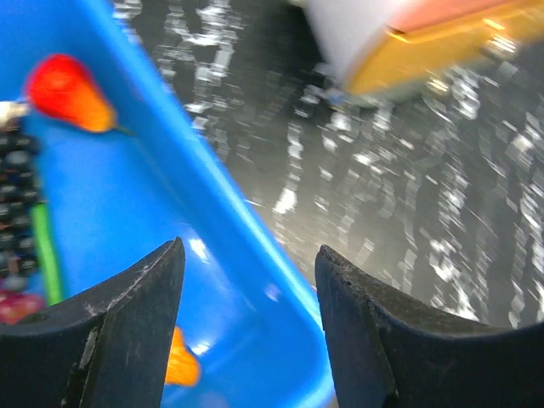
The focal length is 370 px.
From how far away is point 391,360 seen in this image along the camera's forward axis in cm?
7.0

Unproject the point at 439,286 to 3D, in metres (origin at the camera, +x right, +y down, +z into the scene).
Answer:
(0.181, 0.089, 0.404)

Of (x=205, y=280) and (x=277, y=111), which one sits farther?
(x=277, y=111)

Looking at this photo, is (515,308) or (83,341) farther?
(515,308)

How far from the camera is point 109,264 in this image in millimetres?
343

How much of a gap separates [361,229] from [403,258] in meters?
0.06

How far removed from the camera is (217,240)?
1.111 feet

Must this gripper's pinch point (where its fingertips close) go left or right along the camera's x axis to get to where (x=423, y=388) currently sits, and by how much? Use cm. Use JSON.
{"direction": "right", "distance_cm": 3.4}

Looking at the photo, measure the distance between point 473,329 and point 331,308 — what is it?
0.05 m

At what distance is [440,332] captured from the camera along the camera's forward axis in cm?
6.5

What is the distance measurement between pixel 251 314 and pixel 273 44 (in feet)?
0.95

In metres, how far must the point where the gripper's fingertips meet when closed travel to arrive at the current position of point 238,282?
0.22

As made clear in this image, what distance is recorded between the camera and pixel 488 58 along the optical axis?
300 millimetres

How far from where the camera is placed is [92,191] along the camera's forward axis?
1.146 feet

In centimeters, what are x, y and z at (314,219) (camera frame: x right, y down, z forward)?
(4.5, 1.7, 39.0)

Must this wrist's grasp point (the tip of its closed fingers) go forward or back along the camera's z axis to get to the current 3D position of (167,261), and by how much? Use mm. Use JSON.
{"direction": "back", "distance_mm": 26}

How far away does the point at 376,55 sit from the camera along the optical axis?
256 millimetres

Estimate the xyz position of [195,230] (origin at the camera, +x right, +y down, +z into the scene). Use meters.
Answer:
(-0.076, 0.027, 0.361)

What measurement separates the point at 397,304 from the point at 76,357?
0.07 metres

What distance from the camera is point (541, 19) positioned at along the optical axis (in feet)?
0.96

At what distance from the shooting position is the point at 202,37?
0.40 meters

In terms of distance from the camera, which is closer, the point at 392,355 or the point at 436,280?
the point at 392,355

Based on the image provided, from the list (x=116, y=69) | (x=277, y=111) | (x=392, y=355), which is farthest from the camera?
(x=277, y=111)

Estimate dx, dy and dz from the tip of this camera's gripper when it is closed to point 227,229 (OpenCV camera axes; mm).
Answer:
(-25, -1, 134)

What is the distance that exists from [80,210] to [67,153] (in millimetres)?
58

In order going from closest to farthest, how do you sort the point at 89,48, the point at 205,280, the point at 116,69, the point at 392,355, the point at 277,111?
the point at 392,355, the point at 116,69, the point at 89,48, the point at 205,280, the point at 277,111

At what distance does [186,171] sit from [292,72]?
0.20 meters
